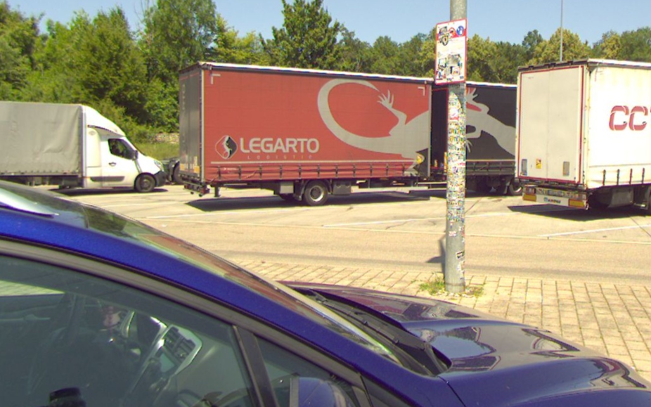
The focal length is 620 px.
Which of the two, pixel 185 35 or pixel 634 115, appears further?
pixel 185 35

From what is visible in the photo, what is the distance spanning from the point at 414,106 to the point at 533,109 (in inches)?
185

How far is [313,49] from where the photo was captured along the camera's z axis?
147ft

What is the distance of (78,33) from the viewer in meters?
42.8

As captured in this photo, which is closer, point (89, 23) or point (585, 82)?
point (585, 82)

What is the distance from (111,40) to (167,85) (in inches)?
184

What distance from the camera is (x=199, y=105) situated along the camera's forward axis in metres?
17.5

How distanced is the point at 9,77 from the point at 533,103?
35.0 m

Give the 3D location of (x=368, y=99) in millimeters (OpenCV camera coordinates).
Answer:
(1388, -3215, 19756)

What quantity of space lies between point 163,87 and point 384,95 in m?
25.4

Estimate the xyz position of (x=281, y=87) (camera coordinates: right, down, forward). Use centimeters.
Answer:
(-129, -328, 1841)

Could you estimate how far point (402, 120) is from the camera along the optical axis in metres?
20.4

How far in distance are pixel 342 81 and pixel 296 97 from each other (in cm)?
163

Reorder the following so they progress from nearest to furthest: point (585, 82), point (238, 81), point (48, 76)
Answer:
point (585, 82)
point (238, 81)
point (48, 76)

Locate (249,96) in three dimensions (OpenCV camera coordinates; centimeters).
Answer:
(-216, -298, 1805)

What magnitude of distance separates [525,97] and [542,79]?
2.52ft

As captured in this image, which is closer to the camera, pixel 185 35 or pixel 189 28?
pixel 185 35

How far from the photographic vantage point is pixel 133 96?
37.9 metres

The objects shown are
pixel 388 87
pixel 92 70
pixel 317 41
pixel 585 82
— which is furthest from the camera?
pixel 317 41

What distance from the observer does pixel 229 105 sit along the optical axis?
58.4 feet

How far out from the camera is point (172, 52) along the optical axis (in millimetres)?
40538

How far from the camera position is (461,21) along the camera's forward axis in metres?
6.25

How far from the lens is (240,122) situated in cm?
1797
